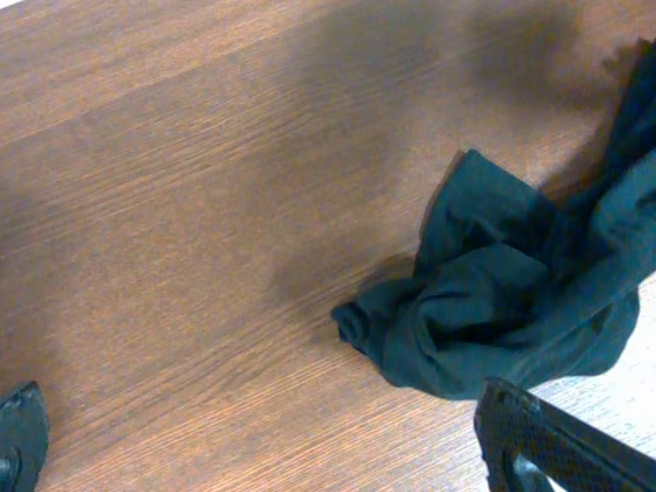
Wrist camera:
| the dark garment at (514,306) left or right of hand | right |
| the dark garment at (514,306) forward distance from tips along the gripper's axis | 207 mm |
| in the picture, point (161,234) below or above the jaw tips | above |
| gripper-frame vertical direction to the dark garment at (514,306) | down |
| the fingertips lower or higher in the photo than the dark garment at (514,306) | lower |
